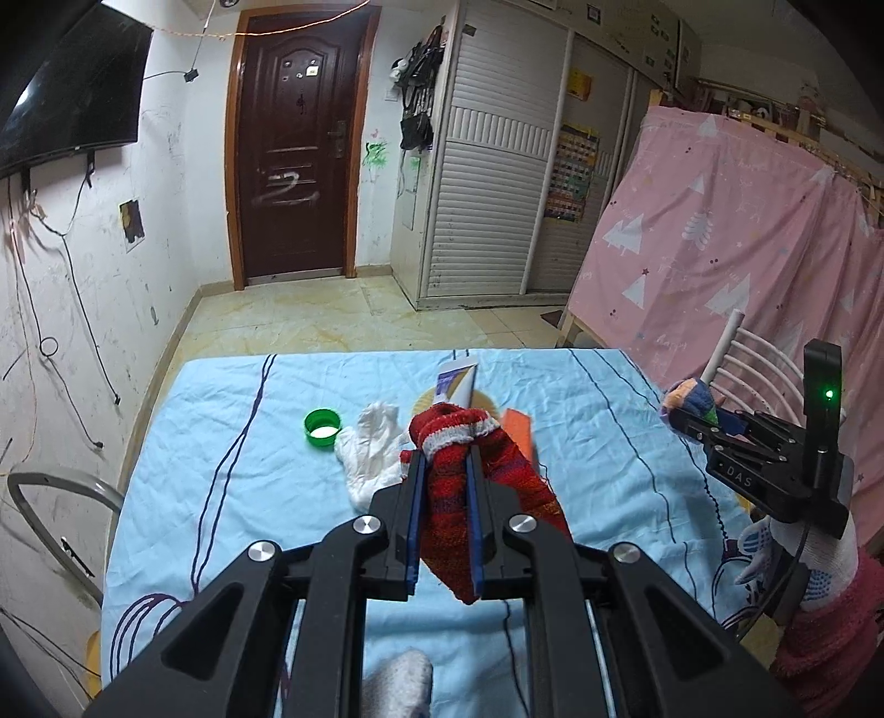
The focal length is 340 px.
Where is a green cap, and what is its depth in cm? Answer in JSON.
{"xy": [322, 428], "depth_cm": 27.7}
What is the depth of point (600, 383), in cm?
38.4
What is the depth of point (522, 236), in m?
1.979
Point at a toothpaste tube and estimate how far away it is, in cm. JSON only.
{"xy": [455, 380], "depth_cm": 25.4}
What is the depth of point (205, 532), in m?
0.178
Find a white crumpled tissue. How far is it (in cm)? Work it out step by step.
Pixel: (370, 452)
Edge pixels: (342, 465), (402, 446)
Size in pixels = √((402 - 342)² + (465 - 446)²) = 63 px
Actual size ≈ 4.7 cm
Distance = focal length × actual size / size in pixels = 340 × 4.7 / 63 = 25.4 cm
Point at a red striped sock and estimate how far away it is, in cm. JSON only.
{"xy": [447, 506], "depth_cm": 10.2}
